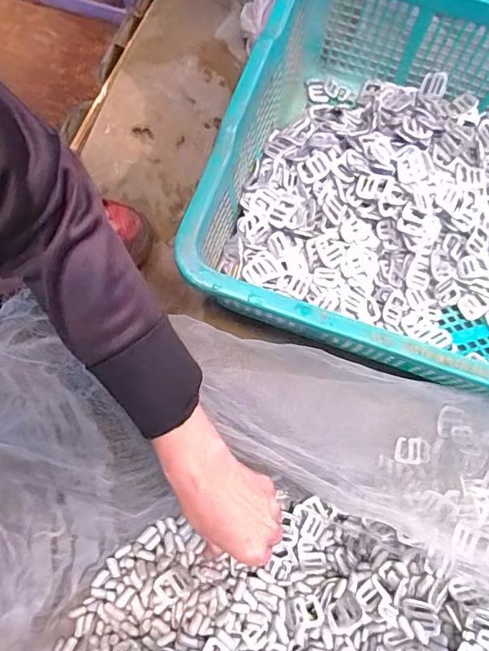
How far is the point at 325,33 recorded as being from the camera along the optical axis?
57.9 cm

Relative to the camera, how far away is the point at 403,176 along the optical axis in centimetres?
50.5

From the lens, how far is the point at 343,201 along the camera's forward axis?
496mm

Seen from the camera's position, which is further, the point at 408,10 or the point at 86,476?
the point at 408,10

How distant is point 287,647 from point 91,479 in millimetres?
232

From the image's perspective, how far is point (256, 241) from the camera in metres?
0.502

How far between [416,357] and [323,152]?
0.813 feet

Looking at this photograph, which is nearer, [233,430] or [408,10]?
[233,430]

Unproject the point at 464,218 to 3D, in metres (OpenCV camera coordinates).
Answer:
(0.229, -0.109, 0.515)

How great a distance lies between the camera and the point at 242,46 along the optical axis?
0.618m

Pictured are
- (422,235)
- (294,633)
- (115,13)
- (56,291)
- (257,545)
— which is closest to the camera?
(56,291)

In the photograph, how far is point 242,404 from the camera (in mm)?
388

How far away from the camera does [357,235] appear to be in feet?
1.634

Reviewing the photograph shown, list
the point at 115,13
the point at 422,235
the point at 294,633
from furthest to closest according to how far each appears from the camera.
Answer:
1. the point at 115,13
2. the point at 422,235
3. the point at 294,633

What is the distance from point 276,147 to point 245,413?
0.302 metres

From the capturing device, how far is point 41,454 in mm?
427

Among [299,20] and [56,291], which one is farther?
[299,20]

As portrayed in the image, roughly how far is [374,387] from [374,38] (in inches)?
15.81

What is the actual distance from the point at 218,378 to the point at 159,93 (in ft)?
1.278

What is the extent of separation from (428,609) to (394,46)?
1.878 ft

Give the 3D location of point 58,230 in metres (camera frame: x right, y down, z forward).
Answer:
(-0.111, -0.055, 0.290)

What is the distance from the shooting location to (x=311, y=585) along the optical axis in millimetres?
423

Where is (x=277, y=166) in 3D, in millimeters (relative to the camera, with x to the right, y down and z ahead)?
(35, -165, 523)
